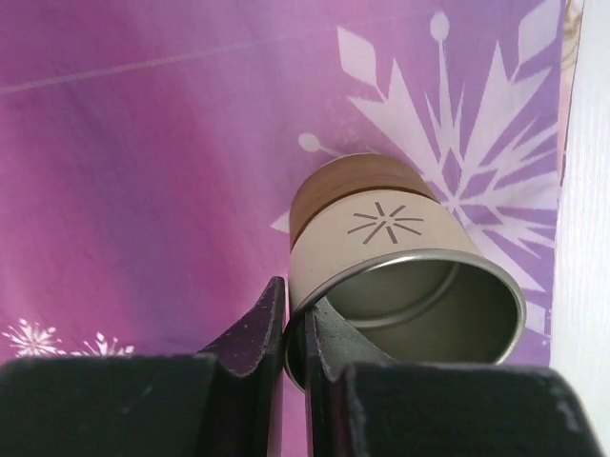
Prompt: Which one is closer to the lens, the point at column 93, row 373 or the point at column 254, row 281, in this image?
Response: point at column 93, row 373

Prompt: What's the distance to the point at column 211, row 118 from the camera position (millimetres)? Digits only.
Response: 175

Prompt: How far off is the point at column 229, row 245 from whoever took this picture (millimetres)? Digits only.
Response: 198

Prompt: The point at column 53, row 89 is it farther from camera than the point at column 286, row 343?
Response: yes

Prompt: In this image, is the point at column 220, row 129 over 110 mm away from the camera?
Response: yes

